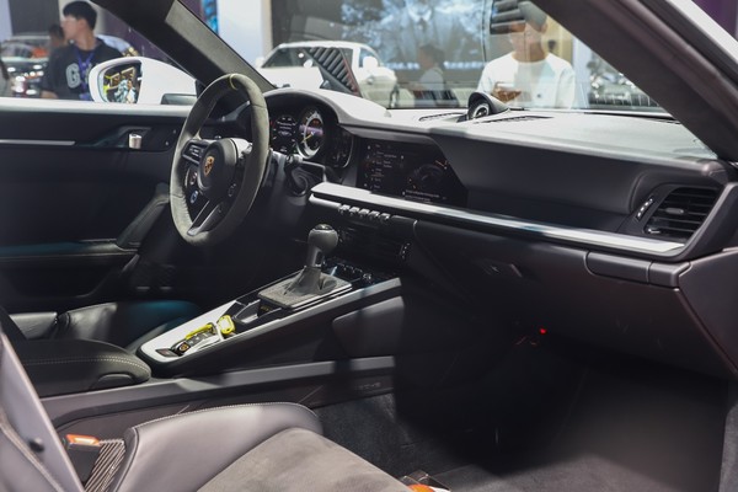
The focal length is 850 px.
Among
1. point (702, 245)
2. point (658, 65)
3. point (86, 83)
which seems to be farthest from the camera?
point (86, 83)

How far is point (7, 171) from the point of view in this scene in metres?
3.17

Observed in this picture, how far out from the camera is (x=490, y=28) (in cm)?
391

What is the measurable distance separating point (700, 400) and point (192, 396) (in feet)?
4.73

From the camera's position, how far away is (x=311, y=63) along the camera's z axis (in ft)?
17.5

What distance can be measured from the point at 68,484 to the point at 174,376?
116cm

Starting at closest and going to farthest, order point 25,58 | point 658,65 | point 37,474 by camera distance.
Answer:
point 37,474, point 658,65, point 25,58

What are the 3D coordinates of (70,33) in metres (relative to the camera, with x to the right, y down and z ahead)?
(-1.59, -1.13, 4.53)

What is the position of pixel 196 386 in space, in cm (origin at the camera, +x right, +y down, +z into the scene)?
(-44, 36, 218)

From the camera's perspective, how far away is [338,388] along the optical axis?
2412 millimetres

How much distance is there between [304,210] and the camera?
2.61 meters

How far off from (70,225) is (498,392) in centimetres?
173

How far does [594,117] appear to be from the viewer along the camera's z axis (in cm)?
256

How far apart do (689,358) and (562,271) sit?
0.40m

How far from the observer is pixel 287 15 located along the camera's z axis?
34.2ft

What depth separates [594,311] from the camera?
2.12m

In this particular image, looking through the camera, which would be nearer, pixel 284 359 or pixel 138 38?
pixel 284 359

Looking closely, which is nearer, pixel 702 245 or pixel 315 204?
pixel 702 245

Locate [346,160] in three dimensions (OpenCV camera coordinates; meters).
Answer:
(-0.07, -0.27, 2.64)

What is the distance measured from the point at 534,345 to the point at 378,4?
998 centimetres

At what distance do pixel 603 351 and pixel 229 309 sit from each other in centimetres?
115

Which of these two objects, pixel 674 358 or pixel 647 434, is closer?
pixel 674 358

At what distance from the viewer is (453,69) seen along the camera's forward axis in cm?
1003
